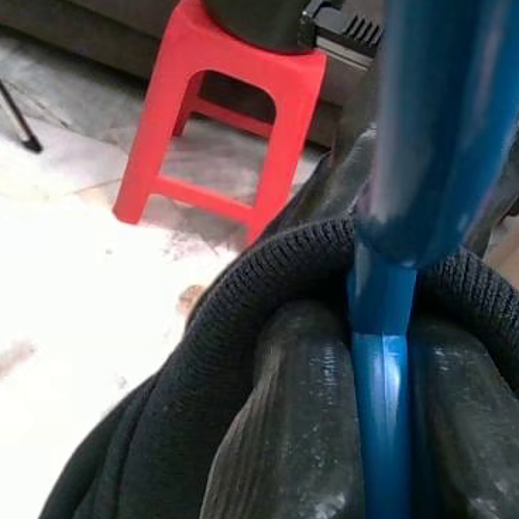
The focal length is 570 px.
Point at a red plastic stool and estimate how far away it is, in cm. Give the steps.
Position in the image: (196, 47)
Opposite edges: (147, 97), (303, 142)
Span in the image = sqrt((303 - 147)**2 + (142 - 97)**2) = 162 px
Actual span ~ 29.5 cm
Depth = focal length * actual span / span in the image = 570 * 29.5 / 162 = 103.8 cm
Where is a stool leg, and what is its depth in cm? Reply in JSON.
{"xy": [168, 85], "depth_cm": 100.7}
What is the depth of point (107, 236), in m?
1.122
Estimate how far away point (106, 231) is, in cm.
112.8
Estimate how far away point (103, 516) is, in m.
0.126
